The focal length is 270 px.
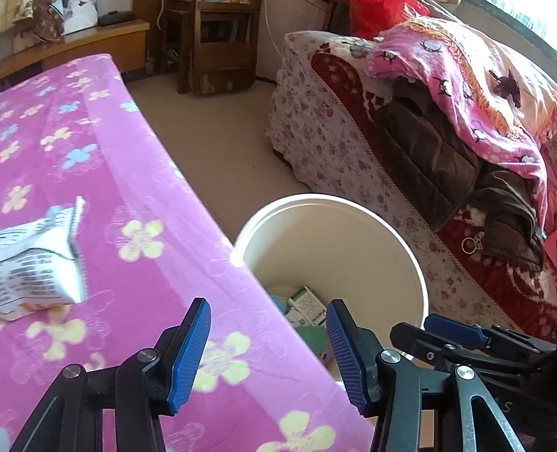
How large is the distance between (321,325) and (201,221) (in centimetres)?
38.0

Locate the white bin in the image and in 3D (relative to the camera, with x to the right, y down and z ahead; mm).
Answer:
(419,279), at (197, 72, 330)

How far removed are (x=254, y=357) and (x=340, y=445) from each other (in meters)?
0.084

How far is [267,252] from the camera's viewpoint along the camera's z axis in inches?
16.54

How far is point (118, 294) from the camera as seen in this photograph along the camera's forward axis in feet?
0.499

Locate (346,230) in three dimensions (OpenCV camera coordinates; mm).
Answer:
(106, 6, 408)

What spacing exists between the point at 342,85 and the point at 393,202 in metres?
0.310

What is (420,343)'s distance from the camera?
5.41 inches

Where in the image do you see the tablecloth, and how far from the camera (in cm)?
(107,141), 24.4 cm

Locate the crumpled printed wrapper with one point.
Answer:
(27,269)

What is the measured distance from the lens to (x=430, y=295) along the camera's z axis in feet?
1.980

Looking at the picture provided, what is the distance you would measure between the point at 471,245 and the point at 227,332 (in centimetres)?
51.8

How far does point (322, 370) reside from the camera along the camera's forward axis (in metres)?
0.157

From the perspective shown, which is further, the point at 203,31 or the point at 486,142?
the point at 203,31

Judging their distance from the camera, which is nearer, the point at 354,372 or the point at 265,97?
the point at 354,372

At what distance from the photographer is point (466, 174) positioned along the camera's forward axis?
44.6cm

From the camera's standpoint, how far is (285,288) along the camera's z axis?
534 millimetres

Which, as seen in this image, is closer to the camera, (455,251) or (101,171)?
(101,171)

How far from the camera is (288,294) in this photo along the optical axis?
0.532 m

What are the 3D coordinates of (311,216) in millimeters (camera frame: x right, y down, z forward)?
(49, -14, 394)
